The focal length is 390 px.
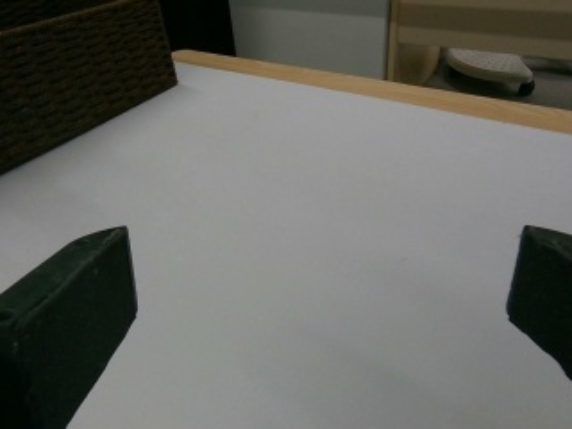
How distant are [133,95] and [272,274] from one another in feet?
1.170

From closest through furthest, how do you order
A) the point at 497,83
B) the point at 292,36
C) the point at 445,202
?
the point at 445,202
the point at 292,36
the point at 497,83

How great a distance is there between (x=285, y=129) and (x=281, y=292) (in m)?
0.220

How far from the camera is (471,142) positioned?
1.198 ft

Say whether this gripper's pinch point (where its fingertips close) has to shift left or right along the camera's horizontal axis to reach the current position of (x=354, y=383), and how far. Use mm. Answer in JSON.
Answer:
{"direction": "right", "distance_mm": 28}

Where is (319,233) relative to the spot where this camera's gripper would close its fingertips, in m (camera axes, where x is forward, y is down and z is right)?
(0.181, 0.008, 0.016)

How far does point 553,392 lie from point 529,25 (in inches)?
52.53

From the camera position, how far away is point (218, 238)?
0.987 ft

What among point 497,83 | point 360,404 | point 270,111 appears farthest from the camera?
point 497,83

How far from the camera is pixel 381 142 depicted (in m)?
0.381

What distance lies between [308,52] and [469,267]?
5.040 feet

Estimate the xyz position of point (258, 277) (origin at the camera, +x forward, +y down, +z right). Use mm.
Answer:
(267, 44, -19)

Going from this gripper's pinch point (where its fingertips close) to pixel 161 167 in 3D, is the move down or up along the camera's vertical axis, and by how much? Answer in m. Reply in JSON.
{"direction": "up", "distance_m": 0.054}

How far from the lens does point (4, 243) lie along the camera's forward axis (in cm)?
32.4

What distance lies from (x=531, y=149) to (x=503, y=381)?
0.235 meters

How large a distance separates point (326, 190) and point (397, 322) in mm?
138

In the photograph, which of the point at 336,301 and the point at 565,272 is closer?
the point at 565,272

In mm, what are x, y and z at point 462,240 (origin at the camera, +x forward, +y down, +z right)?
(273, 18, 124)

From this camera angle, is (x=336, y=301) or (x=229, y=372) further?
(x=336, y=301)

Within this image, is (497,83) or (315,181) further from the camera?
(497,83)

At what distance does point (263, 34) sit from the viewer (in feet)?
5.516

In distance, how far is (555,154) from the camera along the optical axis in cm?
33.7

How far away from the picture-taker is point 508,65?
1636 millimetres

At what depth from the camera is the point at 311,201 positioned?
0.324 metres

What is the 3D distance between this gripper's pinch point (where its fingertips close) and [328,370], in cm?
12.7

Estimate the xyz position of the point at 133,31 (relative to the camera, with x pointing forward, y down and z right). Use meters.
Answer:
(0.474, -0.225, -0.188)

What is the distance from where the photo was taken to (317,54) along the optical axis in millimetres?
1595
